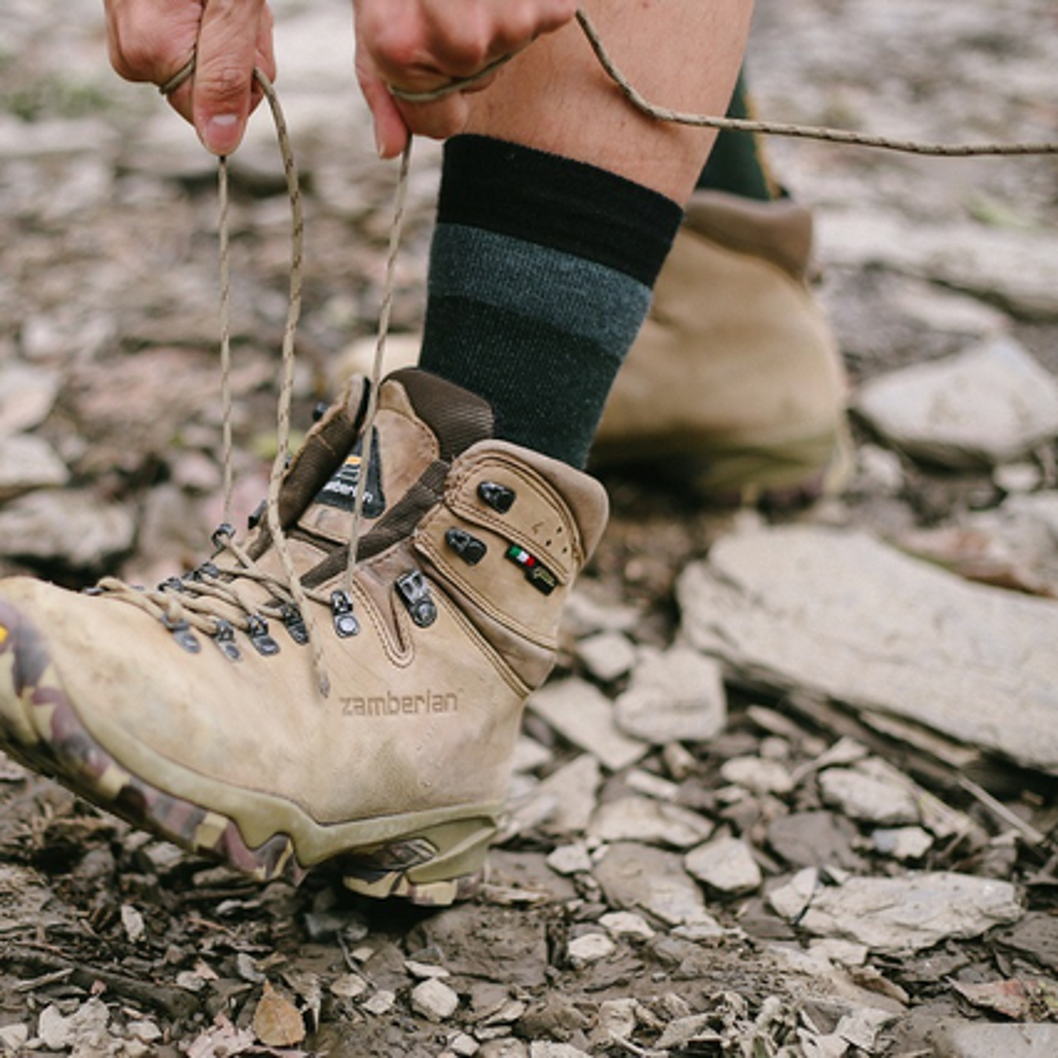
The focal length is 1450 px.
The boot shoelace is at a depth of 72.4 centimeters.
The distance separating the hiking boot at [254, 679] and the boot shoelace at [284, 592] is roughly 5.4 centimeters.
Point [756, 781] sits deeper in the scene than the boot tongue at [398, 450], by 15.0 centimeters.
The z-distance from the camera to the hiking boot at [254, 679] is 68.9 centimeters.
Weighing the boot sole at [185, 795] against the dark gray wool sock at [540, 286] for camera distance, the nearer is the boot sole.
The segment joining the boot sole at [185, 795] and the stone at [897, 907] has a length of 40.3 centimeters.
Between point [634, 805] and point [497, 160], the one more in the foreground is point [497, 160].
